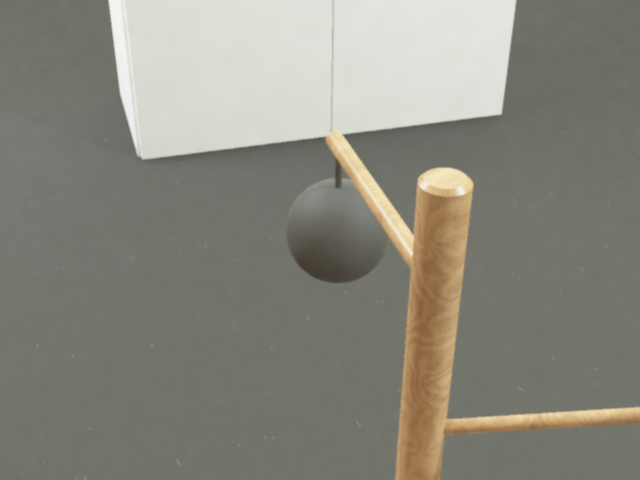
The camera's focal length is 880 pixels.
Say how far the surface at (160, 237) is from the surface at (359, 5).
39.0cm
Camera-to-surface at (419, 472) range?
39.1cm
dist the surface at (346, 259) to the ball at pixel (334, 233)?
1.5cm
How far is the ball at pixel (334, 233) from me, looking through this camera?
44.0cm
What's the depth of the surface at (213, 472) in this frame?
68.9cm
Note to self: check how much farther the surface at (160, 237) is from the camera than the surface at (322, 194).
52.8cm
